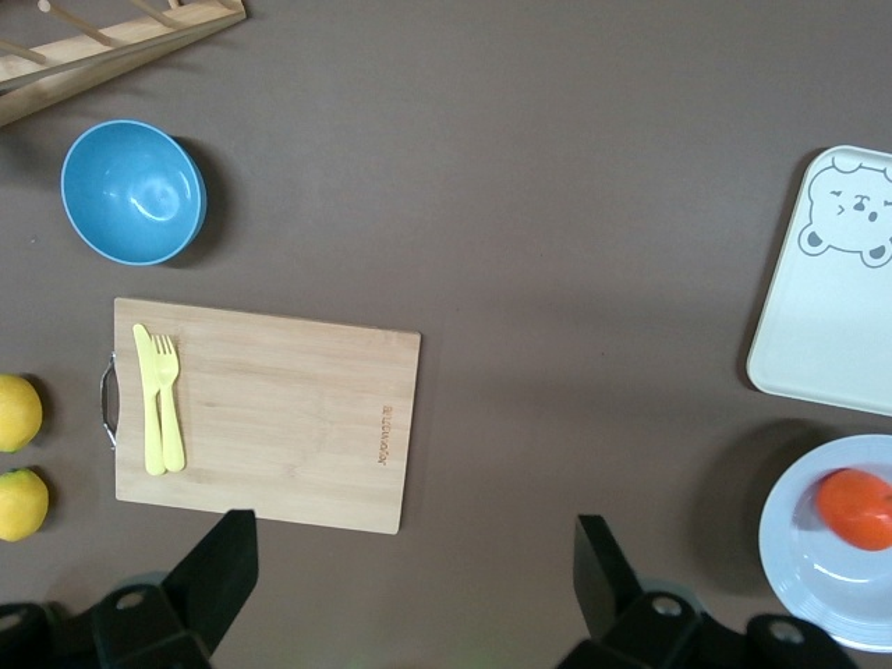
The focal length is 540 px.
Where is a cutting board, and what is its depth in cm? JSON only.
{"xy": [296, 404], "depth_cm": 59.4}
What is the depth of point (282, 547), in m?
0.641
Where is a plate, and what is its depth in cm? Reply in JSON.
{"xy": [834, 584], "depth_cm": 63.9}
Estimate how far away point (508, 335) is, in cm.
59.1
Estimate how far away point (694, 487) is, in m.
0.627
